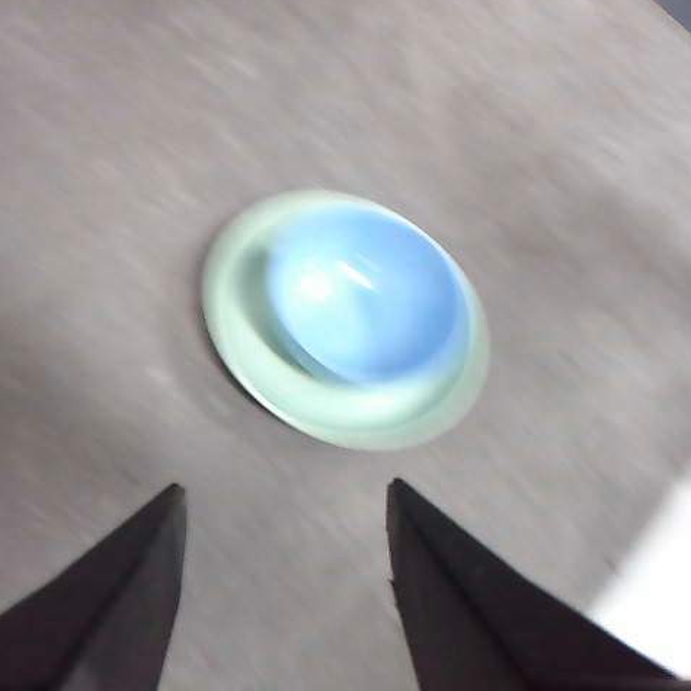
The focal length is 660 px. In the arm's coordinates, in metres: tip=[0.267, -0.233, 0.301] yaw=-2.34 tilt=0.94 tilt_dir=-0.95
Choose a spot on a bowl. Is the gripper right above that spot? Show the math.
Bowl: pixel (365, 294)
Going straight down, the gripper lands at: (174, 669)
Gap right in the image ~ 0.118 m
Gap up in the image ~ 0.249 m
Image right, in the arm's axes = (cos(yaw), sin(yaw)) = (cos(-2.34), sin(-2.34)) = (-0.696, -0.718)
Image up, in the arm's axes = (-sin(yaw), cos(yaw)) = (0.718, -0.696)
Move = gap right * image right + gap up * image up = 0.118 * (-0.696, -0.718) + 0.249 * (0.718, -0.696) = (0.097, -0.258) m
Target = tip + move = (0.267, -0.233) + (0.097, -0.258) = (0.364, -0.491) m
Length of the move = sqrt(0.097**2 + (-0.258)**2) = 0.276 m
Lined up (within 0.02 m)? 0.276 >= 0.02, so no
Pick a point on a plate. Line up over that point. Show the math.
Plate: pixel (236, 319)
Going straight down, the gripper lands at: (174, 669)
Gap right in the image ~ 0.023 m
Gap up in the image ~ 0.211 m
Image right, in the arm's axes = (cos(yaw), sin(yaw)) = (cos(-2.34), sin(-2.34)) = (-0.696, -0.718)
Image up, in the arm's axes = (-sin(yaw), cos(yaw)) = (0.718, -0.696)
Move = gap right * image right + gap up * image up = 0.023 * (-0.696, -0.718) + 0.211 * (0.718, -0.696) = (0.135, -0.163) m
Target = tip + move = (0.267, -0.233) + (0.135, -0.163) = (0.402, -0.396) m
Length of the move = sqrt(0.135**2 + (-0.163)**2) = 0.212 m
Lined up already (within 0.02 m)? 0.212 >= 0.02, so no
